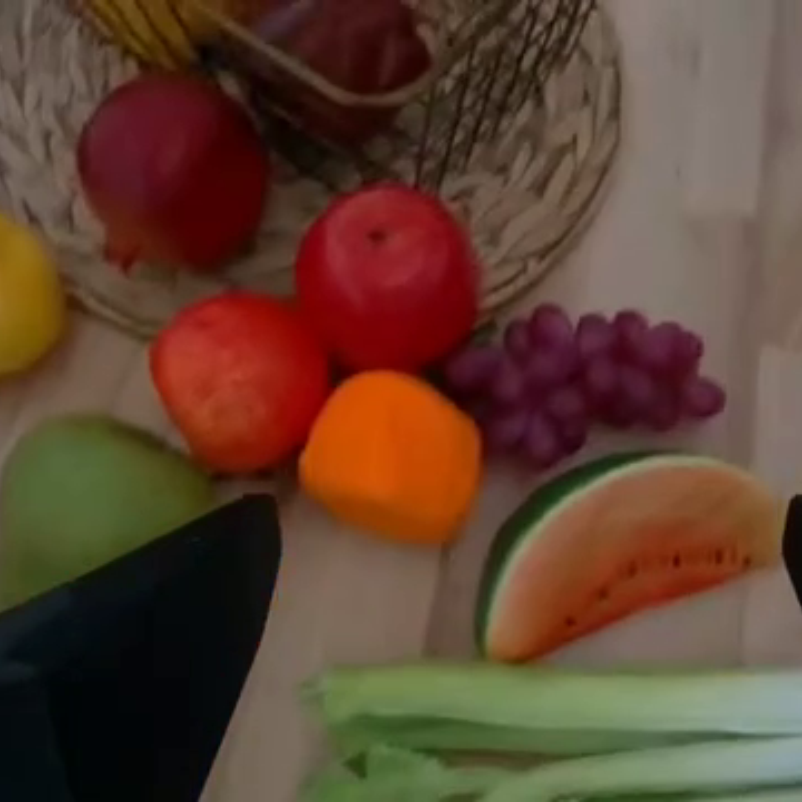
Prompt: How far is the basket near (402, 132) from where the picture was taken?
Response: Relative to the camera, the basket near (402, 132) sits at a depth of 0.391m.

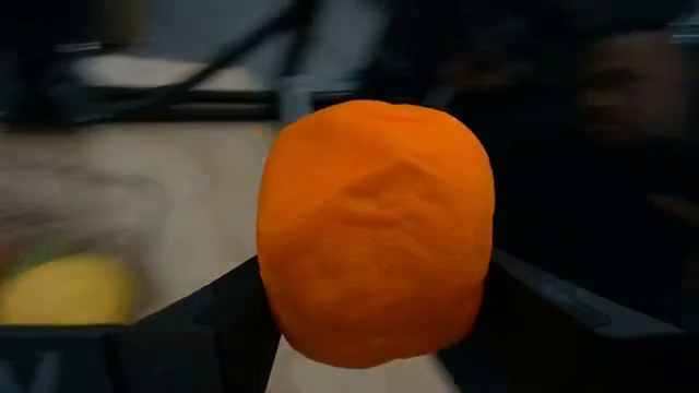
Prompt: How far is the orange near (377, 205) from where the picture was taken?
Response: Relative to the camera, the orange near (377, 205) sits at a depth of 0.078m.

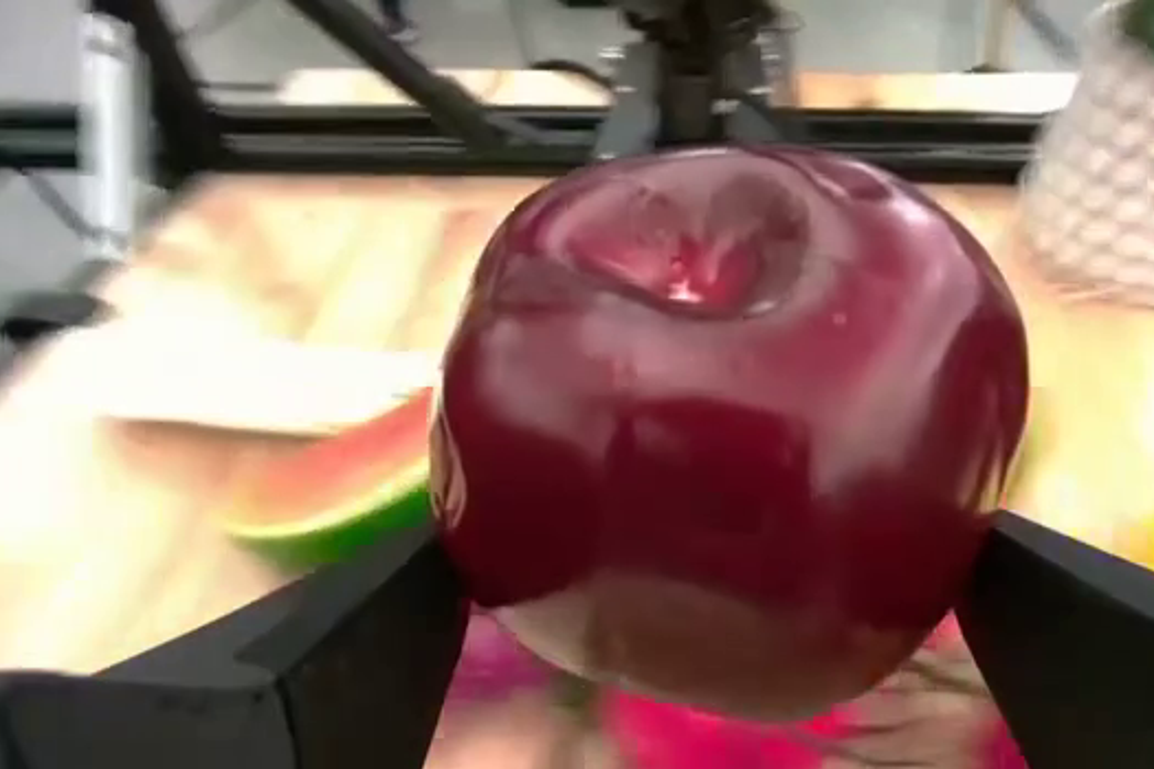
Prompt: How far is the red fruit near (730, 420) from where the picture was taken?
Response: Relative to the camera, the red fruit near (730, 420) sits at a depth of 0.071m.

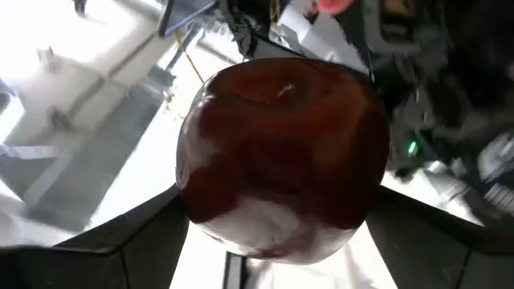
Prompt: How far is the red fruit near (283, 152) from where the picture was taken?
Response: Relative to the camera, the red fruit near (283, 152) sits at a depth of 0.072m.

